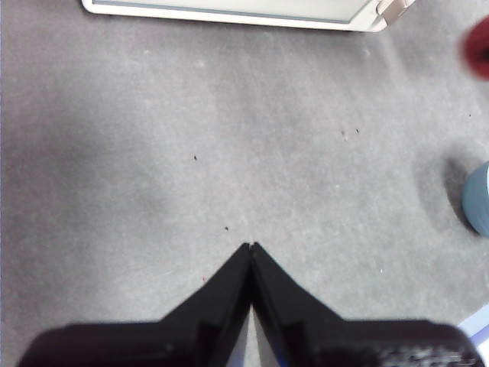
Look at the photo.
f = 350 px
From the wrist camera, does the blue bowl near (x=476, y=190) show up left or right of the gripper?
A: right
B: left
A
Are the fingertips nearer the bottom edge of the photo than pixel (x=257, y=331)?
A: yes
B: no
B
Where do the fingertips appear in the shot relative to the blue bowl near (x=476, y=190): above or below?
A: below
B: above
A
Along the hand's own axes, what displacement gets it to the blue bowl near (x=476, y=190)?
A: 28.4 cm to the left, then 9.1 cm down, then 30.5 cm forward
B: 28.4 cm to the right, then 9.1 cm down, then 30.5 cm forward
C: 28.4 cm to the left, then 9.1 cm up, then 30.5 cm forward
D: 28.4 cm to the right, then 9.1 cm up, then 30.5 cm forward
B
